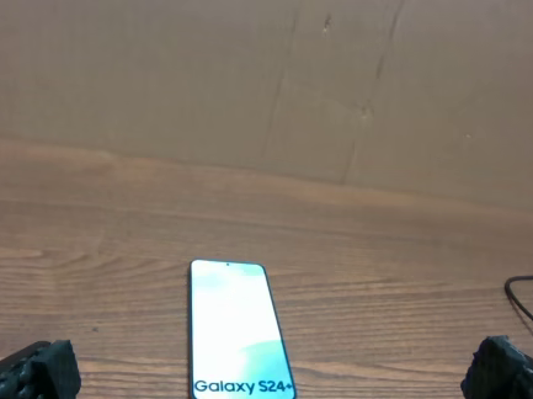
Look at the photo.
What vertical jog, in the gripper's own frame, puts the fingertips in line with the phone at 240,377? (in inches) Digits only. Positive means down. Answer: 5.9
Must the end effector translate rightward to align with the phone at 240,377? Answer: no
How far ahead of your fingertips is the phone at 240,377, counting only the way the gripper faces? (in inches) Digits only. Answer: 5.3
